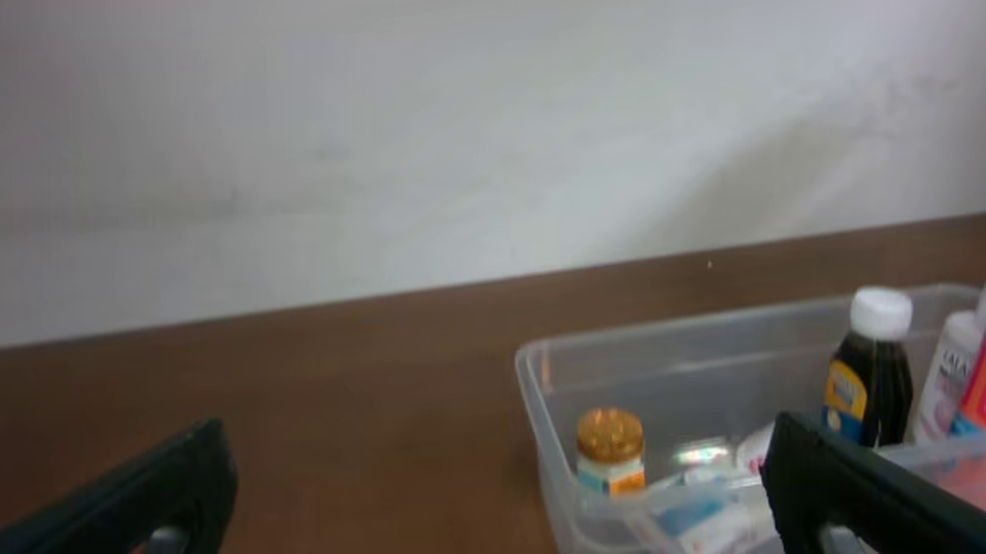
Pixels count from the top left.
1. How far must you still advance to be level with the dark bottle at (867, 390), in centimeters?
19.2 centimeters
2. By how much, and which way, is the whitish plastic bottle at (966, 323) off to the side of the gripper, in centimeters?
27.7 centimeters to the right
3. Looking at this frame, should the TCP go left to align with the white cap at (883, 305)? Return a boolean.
False
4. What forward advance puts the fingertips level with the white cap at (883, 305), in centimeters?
20.5 centimeters
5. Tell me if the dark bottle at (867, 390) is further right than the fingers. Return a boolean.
True
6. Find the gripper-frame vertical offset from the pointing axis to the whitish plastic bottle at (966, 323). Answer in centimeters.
11.2 centimeters down
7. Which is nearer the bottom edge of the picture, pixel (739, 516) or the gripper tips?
Pixel (739, 516)
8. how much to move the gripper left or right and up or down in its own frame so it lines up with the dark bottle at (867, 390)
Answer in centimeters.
22.1 centimeters to the right, 15.2 centimeters down
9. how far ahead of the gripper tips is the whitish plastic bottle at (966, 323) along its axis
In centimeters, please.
20.5 centimeters
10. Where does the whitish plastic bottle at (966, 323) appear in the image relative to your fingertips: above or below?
Above
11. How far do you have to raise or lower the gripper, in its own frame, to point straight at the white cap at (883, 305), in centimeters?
9.9 centimeters down
